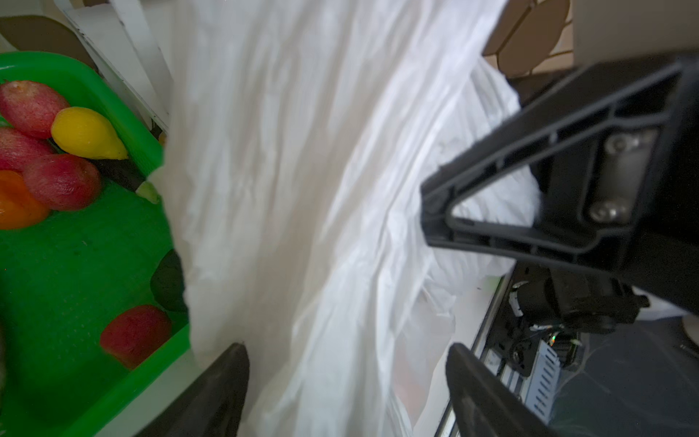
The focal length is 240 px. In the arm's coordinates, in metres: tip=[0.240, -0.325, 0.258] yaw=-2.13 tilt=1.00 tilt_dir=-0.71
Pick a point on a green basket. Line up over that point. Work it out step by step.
Green basket: pixel (78, 264)
Spot straight below the gripper: (300, 364)
Gap right in the image ≈ -0.266 m
Gap up in the image ≈ 0.097 m
Image right, in the arm's axes = (cos(yaw), sin(yaw)) = (cos(-2.13), sin(-2.13)) = (-0.531, -0.848)
Image up, in the arm's axes = (-sin(yaw), cos(yaw)) = (0.848, -0.531)
Move = gap right × image right + gap up × image up = -0.266 × (-0.531, -0.848) + 0.097 × (0.848, -0.531) = (0.224, 0.174) m
New position = tip + move = (0.240, -0.325) + (0.224, 0.174) = (0.464, -0.151) m
Length of the move = √(0.224² + 0.174²) = 0.284 m
Lined up before the move (within 0.02 m)? 0.284 ≥ 0.02, so no
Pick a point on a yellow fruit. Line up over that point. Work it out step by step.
Yellow fruit: pixel (83, 132)
Spot straight below the gripper: (300, 364)
Gap right in the image ≈ -0.263 m
Gap up in the image ≈ 0.211 m
Image right, in the arm's axes = (cos(yaw), sin(yaw)) = (cos(-2.13), sin(-2.13)) = (-0.531, -0.848)
Image up, in the arm's axes = (-sin(yaw), cos(yaw)) = (0.848, -0.531)
Move = gap right × image right + gap up × image up = -0.263 × (-0.531, -0.848) + 0.211 × (0.848, -0.531) = (0.319, 0.111) m
New position = tip + move = (0.240, -0.325) + (0.319, 0.111) = (0.559, -0.214) m
Length of the move = √(0.319² + 0.111²) = 0.338 m
Lined up before the move (within 0.02 m)? 0.338 ≥ 0.02, so no
